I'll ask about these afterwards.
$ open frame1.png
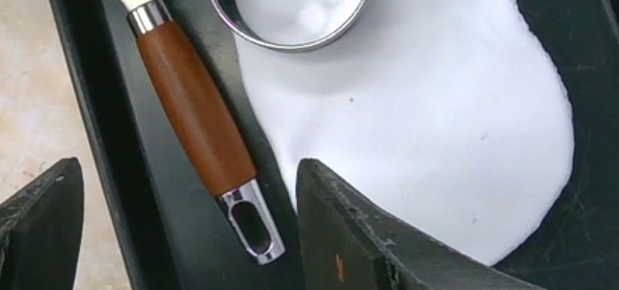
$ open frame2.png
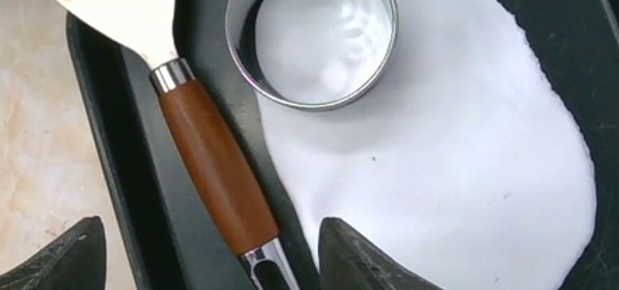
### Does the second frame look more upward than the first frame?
yes

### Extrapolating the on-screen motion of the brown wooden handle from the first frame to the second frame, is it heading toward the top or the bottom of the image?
the bottom

